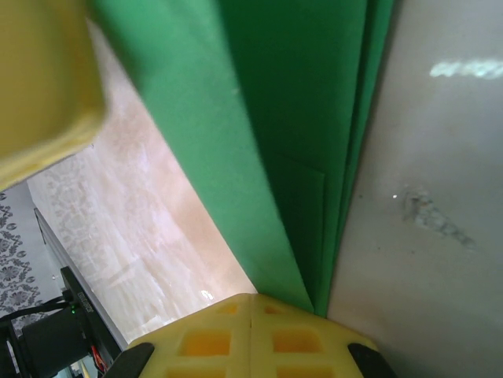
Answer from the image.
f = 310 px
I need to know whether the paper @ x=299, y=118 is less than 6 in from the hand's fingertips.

Yes.

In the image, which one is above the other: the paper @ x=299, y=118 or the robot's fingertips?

The paper @ x=299, y=118.

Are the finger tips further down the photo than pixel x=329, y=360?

No.

